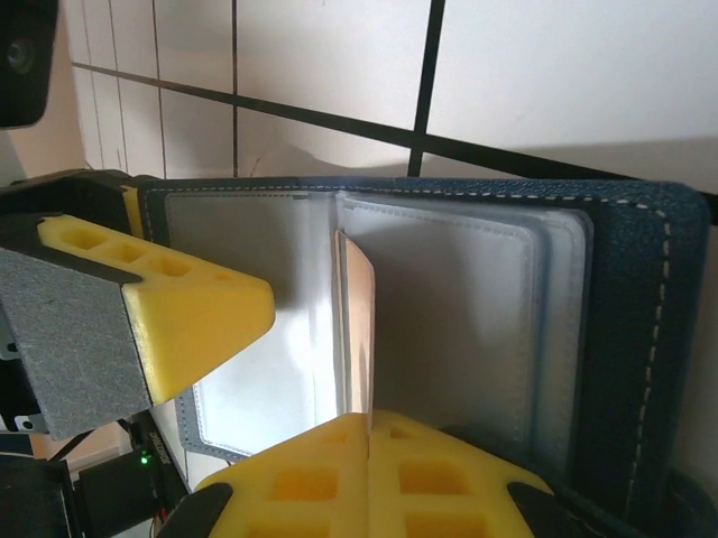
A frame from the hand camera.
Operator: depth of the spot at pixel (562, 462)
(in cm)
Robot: Around 7.4 centimeters.
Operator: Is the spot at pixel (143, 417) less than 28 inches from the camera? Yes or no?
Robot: Yes
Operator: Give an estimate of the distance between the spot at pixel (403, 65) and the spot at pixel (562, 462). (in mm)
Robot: 86 millimeters
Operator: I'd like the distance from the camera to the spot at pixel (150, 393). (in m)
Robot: The camera is 0.111 meters from the spot at pixel (150, 393).
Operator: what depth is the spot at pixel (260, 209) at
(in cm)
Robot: Estimated at 12.2 centimeters.
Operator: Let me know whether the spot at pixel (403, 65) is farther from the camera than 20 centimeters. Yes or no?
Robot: No
